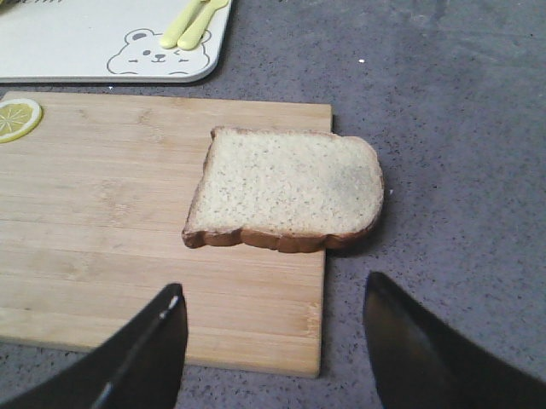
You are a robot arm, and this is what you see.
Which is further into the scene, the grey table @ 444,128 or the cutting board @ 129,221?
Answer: the grey table
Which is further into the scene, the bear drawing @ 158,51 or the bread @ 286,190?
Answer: the bear drawing
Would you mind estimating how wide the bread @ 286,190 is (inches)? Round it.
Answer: 5 in
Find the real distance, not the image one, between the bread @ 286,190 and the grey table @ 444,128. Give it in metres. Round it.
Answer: 0.18 m
